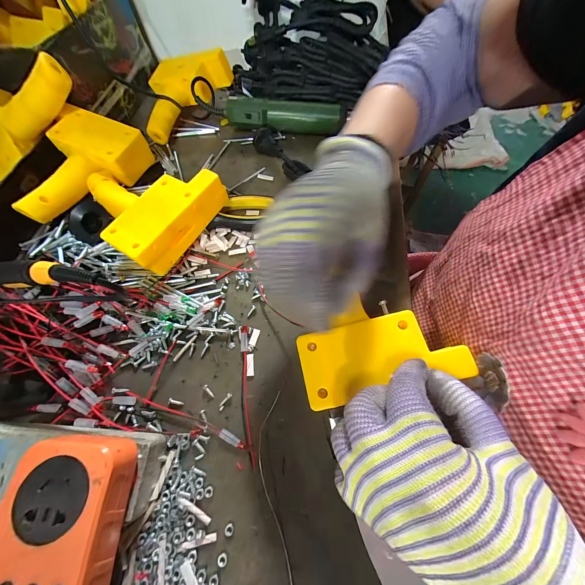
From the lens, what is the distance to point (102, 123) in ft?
1.031

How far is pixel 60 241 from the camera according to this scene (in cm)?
29.3

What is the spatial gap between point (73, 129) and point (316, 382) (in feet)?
1.365

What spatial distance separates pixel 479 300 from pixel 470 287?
14 millimetres

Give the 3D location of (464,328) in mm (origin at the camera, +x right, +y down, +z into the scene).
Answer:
(140, 29, 201)

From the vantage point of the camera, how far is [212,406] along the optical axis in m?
0.229

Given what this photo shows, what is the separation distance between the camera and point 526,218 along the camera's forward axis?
166 mm

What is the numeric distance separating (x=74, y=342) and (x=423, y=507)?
302 mm

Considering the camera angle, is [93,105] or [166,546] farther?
[93,105]

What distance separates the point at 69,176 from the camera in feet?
0.966

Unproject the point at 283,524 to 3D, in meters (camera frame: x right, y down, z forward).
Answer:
(-0.007, 0.181, 0.191)

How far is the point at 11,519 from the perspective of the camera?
143 millimetres

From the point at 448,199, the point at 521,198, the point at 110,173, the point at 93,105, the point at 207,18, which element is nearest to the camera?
the point at 521,198

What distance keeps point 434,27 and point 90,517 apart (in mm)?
462

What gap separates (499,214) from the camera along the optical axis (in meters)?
0.194

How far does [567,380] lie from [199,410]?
260 millimetres

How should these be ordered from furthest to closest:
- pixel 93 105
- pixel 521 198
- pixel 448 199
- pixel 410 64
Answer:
pixel 448 199
pixel 93 105
pixel 410 64
pixel 521 198

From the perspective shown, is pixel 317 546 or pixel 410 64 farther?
pixel 410 64

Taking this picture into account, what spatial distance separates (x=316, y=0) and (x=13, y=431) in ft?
2.003

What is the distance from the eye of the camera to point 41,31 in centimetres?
33.2

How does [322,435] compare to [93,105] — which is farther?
[93,105]

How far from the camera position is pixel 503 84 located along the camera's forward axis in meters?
0.216

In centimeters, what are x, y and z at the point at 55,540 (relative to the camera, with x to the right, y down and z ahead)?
(-13.3, 13.9, 13.8)
